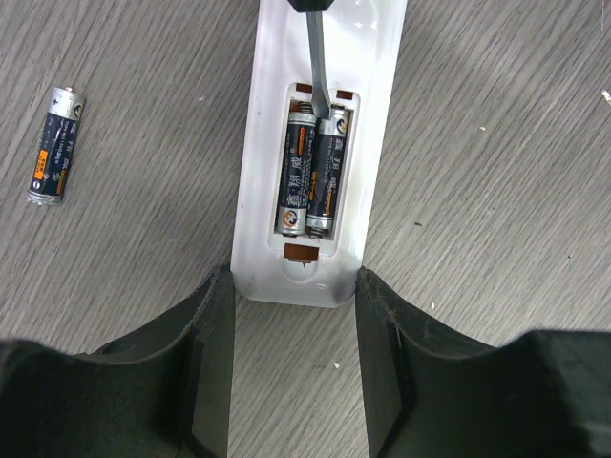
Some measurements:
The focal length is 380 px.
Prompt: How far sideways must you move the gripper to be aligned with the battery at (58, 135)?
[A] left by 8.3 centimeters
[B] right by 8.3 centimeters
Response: A

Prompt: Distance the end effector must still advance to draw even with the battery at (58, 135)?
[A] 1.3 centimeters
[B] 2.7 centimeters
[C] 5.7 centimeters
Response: B

